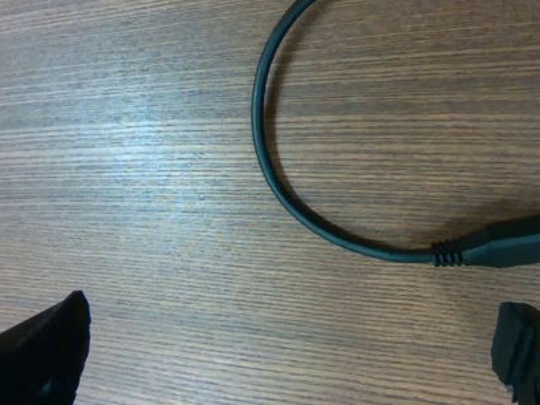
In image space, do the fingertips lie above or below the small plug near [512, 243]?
below
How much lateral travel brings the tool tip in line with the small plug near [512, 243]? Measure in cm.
right 7.6 cm
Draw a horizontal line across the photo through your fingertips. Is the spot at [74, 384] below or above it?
below
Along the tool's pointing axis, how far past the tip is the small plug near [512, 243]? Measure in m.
~0.056 m
